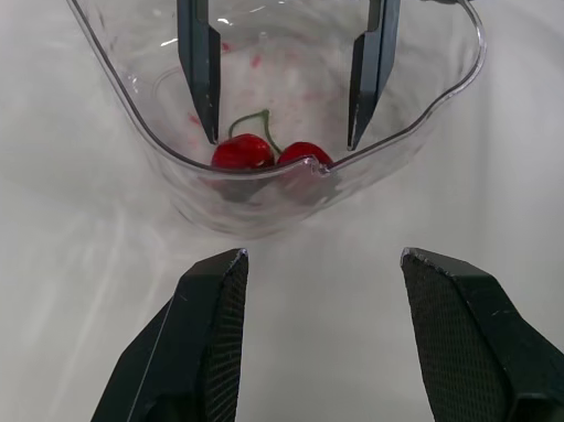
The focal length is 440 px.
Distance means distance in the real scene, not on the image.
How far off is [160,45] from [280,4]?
83 mm

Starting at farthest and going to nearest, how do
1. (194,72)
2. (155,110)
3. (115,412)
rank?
(155,110) > (194,72) > (115,412)

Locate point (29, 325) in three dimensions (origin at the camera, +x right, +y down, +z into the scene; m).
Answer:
(-0.110, 0.050, 0.187)

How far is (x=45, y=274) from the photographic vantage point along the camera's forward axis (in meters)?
0.199

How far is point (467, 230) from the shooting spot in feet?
0.756

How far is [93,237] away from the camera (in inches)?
8.23

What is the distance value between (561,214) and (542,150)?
4.4cm

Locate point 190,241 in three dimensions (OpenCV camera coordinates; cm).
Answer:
(-4.4, 1.5, 21.3)

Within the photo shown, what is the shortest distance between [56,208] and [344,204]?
0.473 feet

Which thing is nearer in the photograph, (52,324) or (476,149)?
(52,324)

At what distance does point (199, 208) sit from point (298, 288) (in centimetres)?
6.3

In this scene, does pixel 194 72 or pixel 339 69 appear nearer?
pixel 194 72

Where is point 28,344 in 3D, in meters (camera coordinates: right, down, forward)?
(-0.109, 0.057, 0.184)

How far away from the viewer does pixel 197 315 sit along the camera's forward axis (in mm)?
68

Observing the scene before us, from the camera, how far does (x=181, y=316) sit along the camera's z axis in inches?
2.67

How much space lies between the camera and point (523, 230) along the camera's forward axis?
23.5 centimetres

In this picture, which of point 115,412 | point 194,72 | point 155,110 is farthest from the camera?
point 155,110

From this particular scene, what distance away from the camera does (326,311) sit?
202 millimetres

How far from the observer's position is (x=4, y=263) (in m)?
0.199

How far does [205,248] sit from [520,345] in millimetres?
167

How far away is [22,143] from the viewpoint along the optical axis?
22.6cm

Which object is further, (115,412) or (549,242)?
(549,242)

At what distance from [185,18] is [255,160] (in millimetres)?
72
